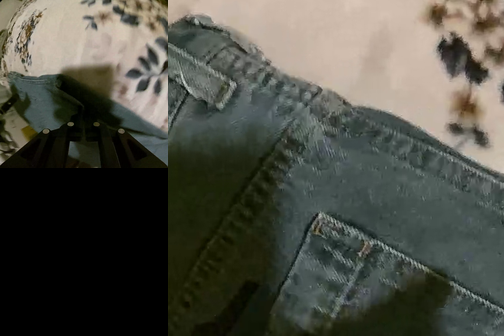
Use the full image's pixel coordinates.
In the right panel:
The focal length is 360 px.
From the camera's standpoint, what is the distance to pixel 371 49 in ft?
0.576

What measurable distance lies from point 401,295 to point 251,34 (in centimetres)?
15.4

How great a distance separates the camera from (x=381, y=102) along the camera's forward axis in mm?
172

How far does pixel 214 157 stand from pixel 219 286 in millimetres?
58

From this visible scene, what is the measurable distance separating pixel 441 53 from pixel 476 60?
1.9 centimetres

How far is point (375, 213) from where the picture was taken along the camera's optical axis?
0.153 metres

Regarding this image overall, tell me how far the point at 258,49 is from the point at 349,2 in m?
0.055

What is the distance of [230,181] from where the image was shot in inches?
6.10

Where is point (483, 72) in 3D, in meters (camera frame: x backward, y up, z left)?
(-0.169, 0.051, -0.075)

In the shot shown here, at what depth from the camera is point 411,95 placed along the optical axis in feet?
0.562

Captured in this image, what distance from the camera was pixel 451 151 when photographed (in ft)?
0.538

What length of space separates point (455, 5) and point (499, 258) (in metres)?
0.135

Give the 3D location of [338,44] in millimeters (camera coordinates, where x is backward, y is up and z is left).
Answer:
(-178, 64, 0)

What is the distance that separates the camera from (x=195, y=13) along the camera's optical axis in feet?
0.627

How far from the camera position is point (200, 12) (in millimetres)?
191

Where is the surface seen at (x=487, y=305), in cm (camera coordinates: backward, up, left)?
(-14.2, -6.2, -6.8)

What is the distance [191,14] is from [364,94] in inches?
4.73

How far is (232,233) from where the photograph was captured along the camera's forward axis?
0.147m
